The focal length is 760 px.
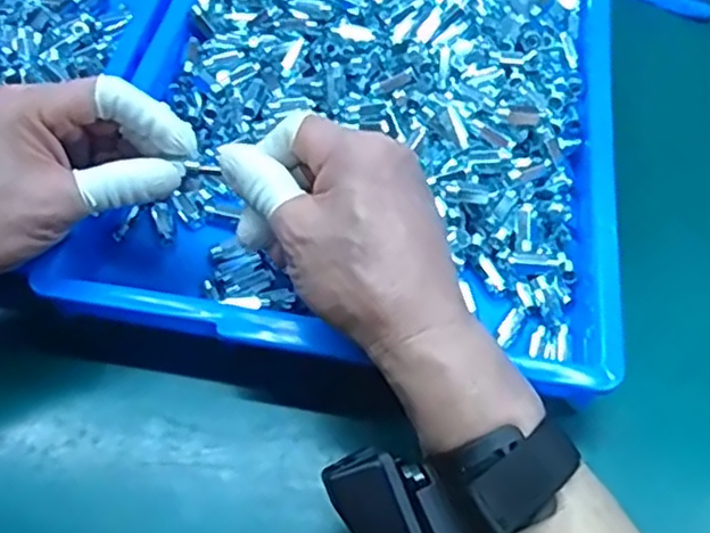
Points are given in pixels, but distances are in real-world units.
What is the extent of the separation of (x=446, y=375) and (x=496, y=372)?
0.02 meters

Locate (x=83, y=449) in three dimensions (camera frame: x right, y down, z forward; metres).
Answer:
(-0.137, 0.092, 0.388)

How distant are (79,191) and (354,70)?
0.18 m

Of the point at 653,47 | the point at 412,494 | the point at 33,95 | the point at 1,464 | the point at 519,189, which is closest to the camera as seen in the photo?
the point at 412,494

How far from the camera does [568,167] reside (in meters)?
0.44

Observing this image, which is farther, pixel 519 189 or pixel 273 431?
pixel 519 189

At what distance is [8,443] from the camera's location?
1.277 feet

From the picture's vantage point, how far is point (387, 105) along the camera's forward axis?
0.45m

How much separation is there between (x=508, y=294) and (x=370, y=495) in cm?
15.3

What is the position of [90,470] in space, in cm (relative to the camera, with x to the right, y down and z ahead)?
(-13.1, 10.1, 38.1)

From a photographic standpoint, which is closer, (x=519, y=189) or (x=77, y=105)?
(x=77, y=105)

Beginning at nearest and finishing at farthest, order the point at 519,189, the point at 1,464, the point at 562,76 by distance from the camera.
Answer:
the point at 1,464
the point at 519,189
the point at 562,76

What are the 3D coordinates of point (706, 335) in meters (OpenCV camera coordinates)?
(0.188, 0.036, 0.417)

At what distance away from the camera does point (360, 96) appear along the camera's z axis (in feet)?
1.50

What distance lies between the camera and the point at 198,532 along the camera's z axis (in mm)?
366

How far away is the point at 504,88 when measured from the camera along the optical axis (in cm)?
44.6

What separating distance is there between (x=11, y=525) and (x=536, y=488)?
0.25m

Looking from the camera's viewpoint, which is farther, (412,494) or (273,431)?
(273,431)

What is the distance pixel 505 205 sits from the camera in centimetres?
42.6

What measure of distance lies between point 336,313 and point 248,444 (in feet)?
0.35

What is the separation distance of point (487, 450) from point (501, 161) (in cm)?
18.9

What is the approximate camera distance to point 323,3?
472 millimetres

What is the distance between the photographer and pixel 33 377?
40.7 centimetres
